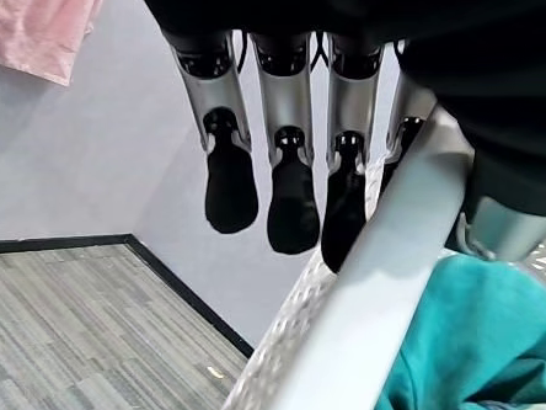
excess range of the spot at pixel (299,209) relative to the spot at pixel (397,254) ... 46 millimeters
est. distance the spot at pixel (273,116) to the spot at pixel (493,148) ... 85 millimeters
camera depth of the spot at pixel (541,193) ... 64 millimeters
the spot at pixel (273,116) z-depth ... 134 millimeters
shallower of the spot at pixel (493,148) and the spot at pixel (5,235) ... the spot at pixel (493,148)
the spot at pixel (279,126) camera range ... 134 millimeters
